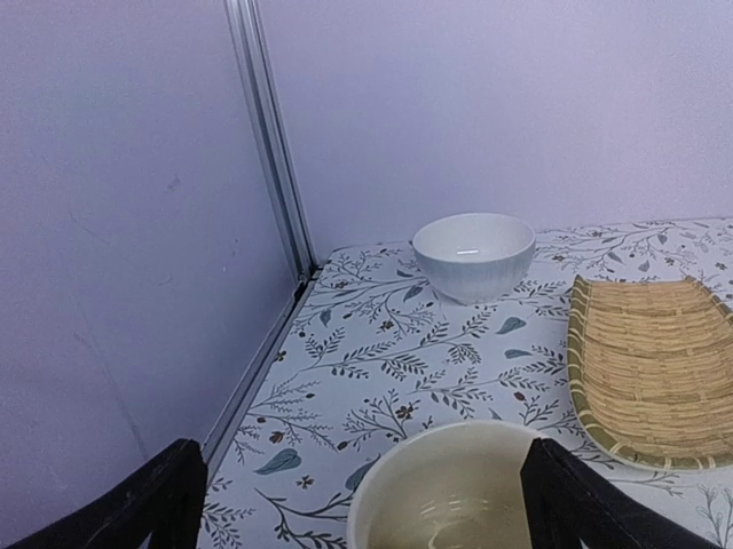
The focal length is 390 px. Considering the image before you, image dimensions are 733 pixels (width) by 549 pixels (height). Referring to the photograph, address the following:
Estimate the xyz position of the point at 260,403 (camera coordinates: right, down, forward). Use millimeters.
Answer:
(-85, 112, 305)

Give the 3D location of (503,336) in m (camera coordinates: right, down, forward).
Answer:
(0.122, 0.059, 0.322)

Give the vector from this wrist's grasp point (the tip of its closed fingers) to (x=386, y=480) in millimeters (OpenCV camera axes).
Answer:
(9, 34, 49)

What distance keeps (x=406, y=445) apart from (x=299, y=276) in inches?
17.15

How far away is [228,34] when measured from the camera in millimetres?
409

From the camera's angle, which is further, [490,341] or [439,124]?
[439,124]

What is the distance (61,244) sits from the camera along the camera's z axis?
0.206 m

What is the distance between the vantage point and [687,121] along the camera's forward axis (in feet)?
1.241

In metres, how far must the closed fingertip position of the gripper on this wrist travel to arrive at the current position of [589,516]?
0.057

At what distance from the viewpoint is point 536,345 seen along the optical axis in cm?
30.2

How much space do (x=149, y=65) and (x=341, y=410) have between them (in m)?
0.342

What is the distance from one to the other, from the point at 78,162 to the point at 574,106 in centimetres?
52.1

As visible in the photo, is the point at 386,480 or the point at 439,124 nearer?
the point at 386,480

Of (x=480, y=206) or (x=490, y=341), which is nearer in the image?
(x=490, y=341)

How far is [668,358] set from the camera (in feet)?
0.767

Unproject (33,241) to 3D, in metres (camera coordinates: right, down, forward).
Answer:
(-0.206, -0.017, 0.184)

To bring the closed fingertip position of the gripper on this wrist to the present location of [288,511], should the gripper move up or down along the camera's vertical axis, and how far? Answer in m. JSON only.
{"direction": "down", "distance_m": 0.101}

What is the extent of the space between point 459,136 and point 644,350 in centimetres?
33.0

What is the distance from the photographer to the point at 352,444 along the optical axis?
0.253m

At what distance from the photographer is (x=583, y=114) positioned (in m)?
0.415

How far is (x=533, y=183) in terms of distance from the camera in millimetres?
471

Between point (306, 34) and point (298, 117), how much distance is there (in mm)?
111

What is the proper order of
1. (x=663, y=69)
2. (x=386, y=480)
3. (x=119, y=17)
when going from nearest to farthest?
1. (x=386, y=480)
2. (x=119, y=17)
3. (x=663, y=69)

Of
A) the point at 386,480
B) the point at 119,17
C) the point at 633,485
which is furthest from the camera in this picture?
the point at 119,17

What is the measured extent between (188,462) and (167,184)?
0.289 meters

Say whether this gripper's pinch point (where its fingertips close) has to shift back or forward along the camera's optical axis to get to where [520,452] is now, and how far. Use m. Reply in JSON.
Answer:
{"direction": "forward", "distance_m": 0.047}

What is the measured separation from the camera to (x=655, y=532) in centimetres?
4.6
